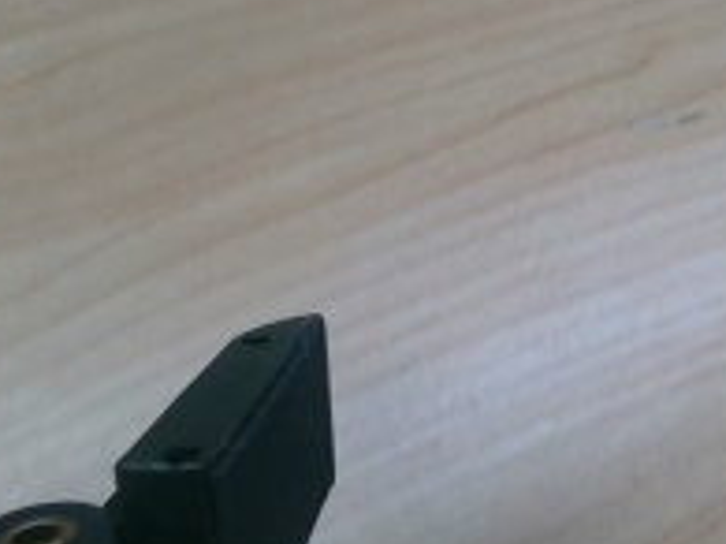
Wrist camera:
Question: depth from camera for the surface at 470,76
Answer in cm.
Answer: ~19.8 cm.

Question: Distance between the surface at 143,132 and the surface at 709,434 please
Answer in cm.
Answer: ~13.5 cm.

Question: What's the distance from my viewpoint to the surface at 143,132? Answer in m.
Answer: ~0.189 m.

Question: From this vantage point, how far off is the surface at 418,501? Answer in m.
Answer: ~0.139 m.

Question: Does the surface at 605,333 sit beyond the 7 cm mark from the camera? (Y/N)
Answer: Y.

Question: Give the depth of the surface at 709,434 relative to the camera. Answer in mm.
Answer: ~142 mm.

